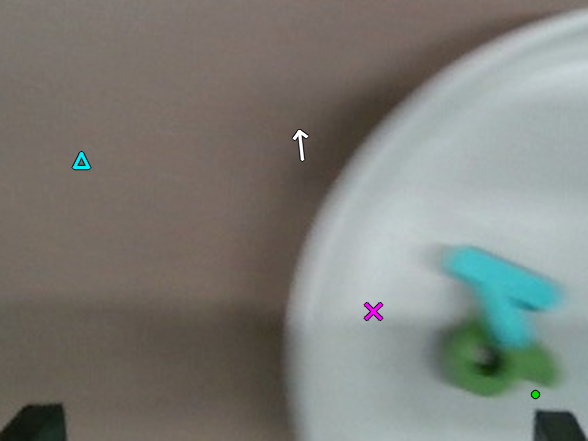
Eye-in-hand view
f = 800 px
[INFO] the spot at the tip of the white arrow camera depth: 23 cm.
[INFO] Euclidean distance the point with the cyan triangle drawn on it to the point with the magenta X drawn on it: 10 cm.
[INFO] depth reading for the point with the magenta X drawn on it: 24 cm.
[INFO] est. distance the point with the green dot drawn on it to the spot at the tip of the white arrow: 11 cm.
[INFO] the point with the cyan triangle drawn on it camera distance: 24 cm.
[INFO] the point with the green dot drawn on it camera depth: 25 cm.
